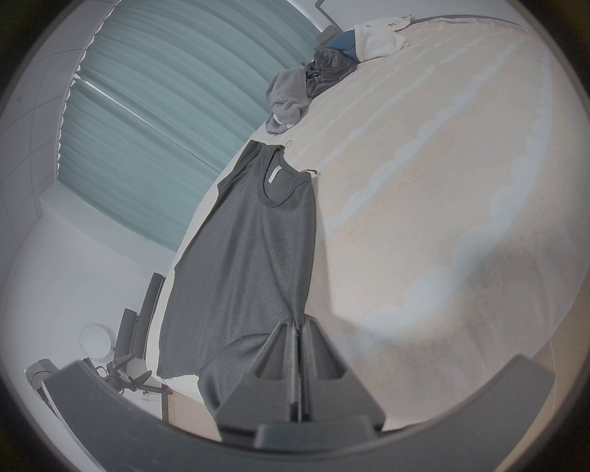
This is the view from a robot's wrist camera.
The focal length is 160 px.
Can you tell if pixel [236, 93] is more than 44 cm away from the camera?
yes
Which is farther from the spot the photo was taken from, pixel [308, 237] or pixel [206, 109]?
pixel [206, 109]
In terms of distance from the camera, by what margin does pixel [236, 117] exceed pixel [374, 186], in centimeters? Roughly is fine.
111 cm
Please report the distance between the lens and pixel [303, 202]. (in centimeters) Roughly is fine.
14 cm
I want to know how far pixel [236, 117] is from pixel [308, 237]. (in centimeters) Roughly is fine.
165 cm
